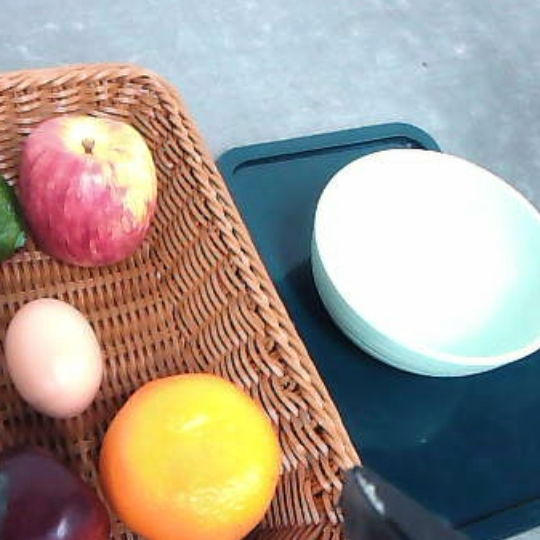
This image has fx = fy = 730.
### Out of the dark red fruit at pixel <48, 531> and the egg at pixel <55, 356>, which is closer in?
The dark red fruit

### Which has the lower depth value, the apple at pixel <90, 188> or the orange at pixel <189, 463>?
The orange

### I'd like the real length of the egg at pixel <55, 356>, please. [meters] No need to be exact.
Approx. 0.06 meters

### What's the grasp width for the egg at pixel <55, 356> (meters)? No need to be exact.
Approx. 0.04 meters

